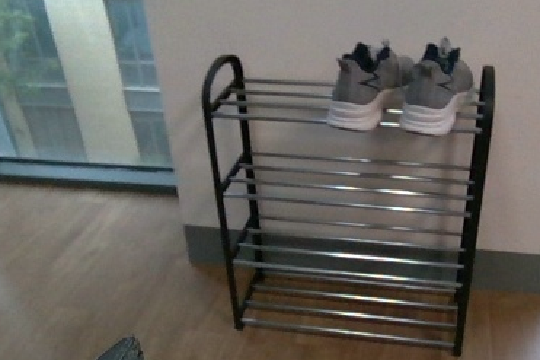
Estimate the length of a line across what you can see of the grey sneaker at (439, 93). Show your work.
True span: about 13.6 cm
Edges: (423, 133), (458, 48)
Span in pixels = sqrt((458 - 423)^2 + (133 - 48)^2) = 92 px
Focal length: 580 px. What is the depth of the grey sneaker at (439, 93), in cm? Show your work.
Depth = focal length * true span / span in pixels = 580 * 13.6 / 92 = 85.7 cm
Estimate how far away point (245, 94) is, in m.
1.125
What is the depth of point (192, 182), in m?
1.304
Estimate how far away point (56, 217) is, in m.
1.642
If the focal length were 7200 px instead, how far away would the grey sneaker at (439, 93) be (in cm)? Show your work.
Depth = focal length * true span / span in pixels = 7200 * 13.6 / 92 = 1064.3 cm
